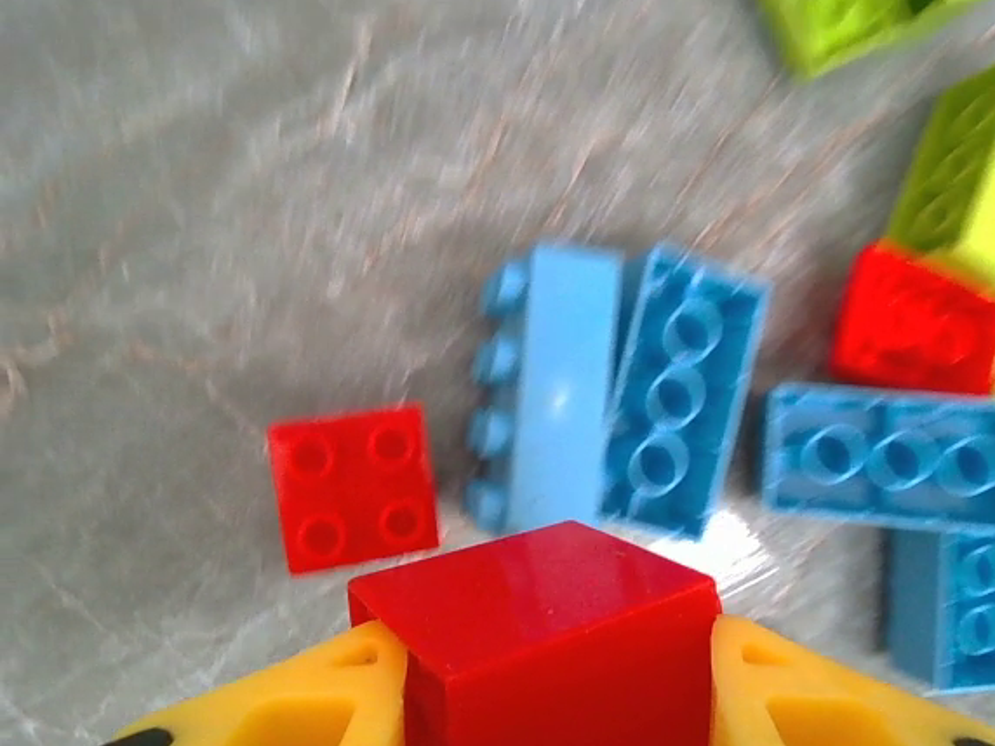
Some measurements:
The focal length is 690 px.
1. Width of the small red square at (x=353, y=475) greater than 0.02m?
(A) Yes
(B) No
A
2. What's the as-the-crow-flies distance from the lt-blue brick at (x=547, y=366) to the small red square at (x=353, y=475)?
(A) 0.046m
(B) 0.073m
A
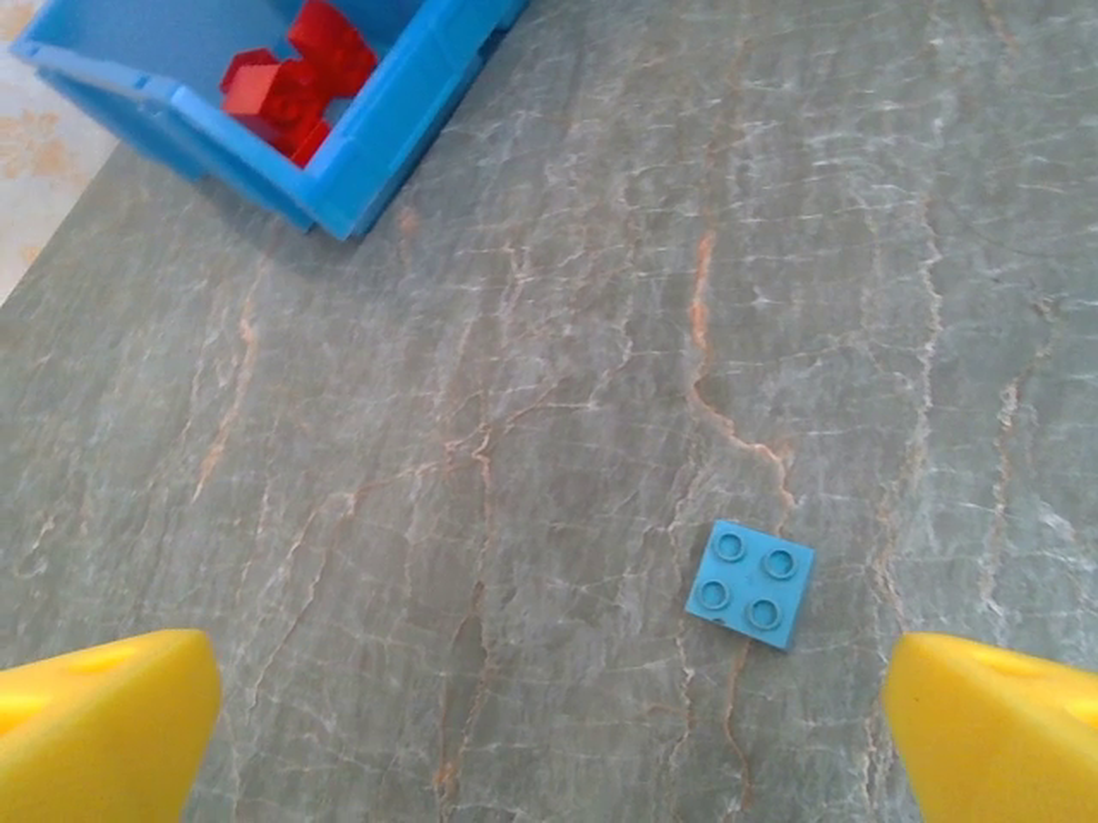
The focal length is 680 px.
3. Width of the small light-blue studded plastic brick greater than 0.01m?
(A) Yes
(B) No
A
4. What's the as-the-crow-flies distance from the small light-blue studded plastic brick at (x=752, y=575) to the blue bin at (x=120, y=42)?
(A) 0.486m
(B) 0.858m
A
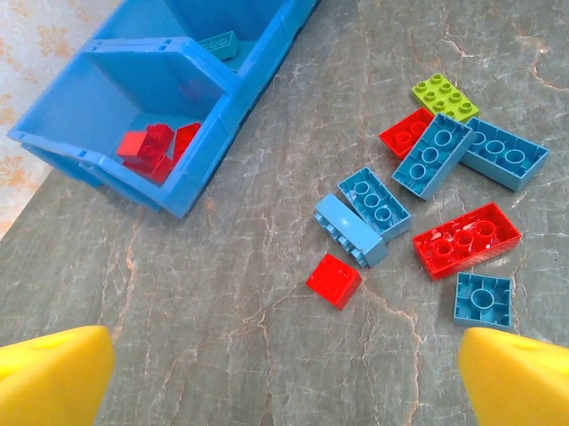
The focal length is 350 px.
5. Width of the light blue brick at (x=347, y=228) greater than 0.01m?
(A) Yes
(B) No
A
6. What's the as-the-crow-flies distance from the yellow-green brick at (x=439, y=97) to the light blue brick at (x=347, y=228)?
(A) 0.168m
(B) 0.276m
A
